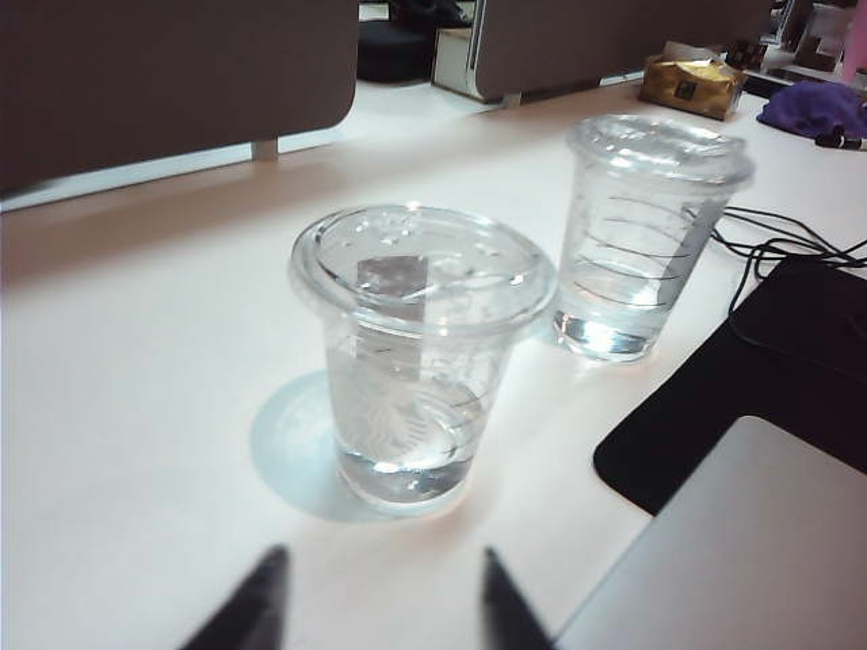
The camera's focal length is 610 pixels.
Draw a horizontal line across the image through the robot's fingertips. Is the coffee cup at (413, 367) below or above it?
In the image, the coffee cup at (413, 367) is above the robot's fingertips.

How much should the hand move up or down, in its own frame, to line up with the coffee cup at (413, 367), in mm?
You'd move 37mm down.

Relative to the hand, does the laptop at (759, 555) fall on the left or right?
Should be right.

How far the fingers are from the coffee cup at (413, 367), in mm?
approx 122mm

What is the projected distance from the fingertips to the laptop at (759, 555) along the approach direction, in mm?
I'd say 99mm.

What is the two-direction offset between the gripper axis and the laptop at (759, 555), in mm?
Go 127mm right and 110mm down.

